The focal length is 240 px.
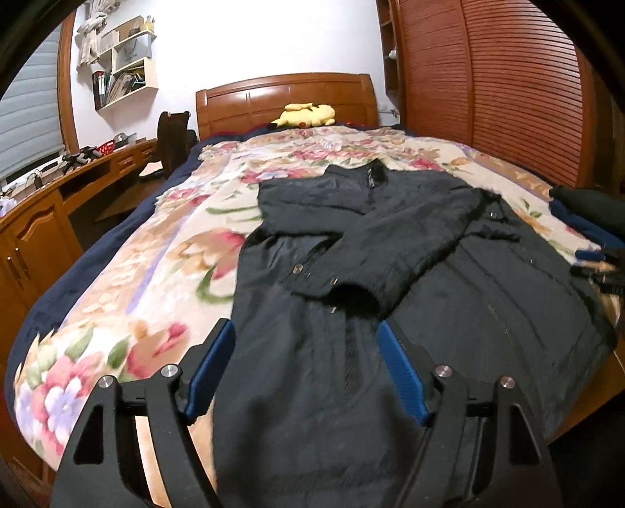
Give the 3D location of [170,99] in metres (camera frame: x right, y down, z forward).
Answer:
(-1.072, -1.297, 1.352)

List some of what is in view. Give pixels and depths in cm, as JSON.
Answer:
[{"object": "bed", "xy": [156, 274], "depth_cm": 32.5}]

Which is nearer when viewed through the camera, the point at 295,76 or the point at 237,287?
the point at 237,287

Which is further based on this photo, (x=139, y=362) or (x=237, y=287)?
(x=237, y=287)

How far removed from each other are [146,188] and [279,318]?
1320 mm

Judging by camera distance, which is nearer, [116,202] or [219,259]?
[219,259]

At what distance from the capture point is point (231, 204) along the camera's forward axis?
517mm

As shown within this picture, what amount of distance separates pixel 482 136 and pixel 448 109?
0.321 meters

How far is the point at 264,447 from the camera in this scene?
11.9 cm

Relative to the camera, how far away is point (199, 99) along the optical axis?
4.543ft

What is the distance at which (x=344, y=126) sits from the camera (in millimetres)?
1472

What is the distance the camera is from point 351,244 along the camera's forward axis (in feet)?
0.974

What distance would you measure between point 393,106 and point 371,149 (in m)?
1.284

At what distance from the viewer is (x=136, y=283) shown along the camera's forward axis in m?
0.312

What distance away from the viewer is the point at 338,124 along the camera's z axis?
4.966 feet

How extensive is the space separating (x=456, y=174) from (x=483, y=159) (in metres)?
0.207

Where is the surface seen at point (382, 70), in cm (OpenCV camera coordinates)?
(65.7, -168.2, 152.6)

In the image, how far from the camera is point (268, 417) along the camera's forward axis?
13.6 cm
